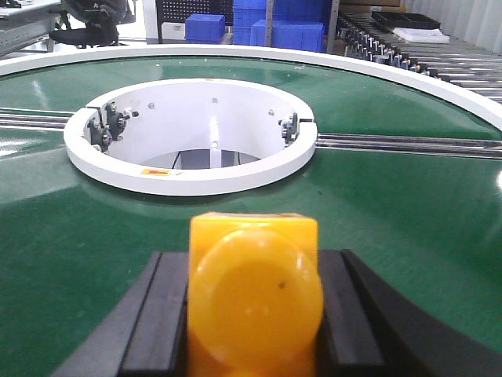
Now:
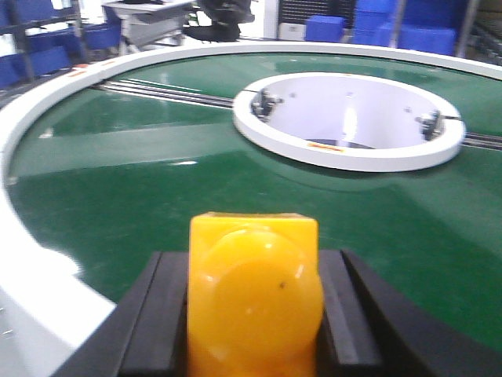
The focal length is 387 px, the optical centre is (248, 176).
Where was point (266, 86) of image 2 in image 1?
[111, 99]
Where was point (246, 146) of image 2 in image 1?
[78, 179]
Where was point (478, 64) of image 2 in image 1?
[340, 58]
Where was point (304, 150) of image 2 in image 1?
[138, 179]
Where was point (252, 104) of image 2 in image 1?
[91, 123]
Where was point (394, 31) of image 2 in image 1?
[267, 27]
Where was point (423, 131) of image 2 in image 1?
[284, 136]
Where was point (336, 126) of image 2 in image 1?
[205, 136]
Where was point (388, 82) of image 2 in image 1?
[250, 84]
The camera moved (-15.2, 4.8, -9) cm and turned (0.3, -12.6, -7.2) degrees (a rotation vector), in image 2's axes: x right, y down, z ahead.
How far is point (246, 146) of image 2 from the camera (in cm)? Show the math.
In image 1: (78, 179)
Lens distortion: small
With the camera's turn undone = (78, 179) rotated by (-0.3, 12.6, 7.2) degrees = (173, 166)
Disparity in x = 173 - 246 = -73 px
Pixels from centre = 173 - 248 = -75 px
Depth = (focal length · move right - pixels from centre · move ahead) / disparity = (387 · (-15.2) - (-75) · (-9)) / (-73) = (-5882.4 - 675) / (-73) = -6557.4 / (-73) = 89.8 cm
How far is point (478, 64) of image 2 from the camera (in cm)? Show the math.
In image 1: (340, 58)
Lens distortion: small
With the camera's turn undone = (340, 58) rotated by (-0.3, 12.6, 7.2) degrees = (452, 69)
Disparity in x = 452 - 478 = -26 px
Pixels from centre = 452 - 248 = 204 px
Depth = (focal length · move right - pixels from centre · move ahead) / disparity = (387 · (-15.2) - 204 · (-9)) / (-26) = (-5882.4 - (-1836)) / (-26) = -4046.4 / (-26) = 155.6 cm
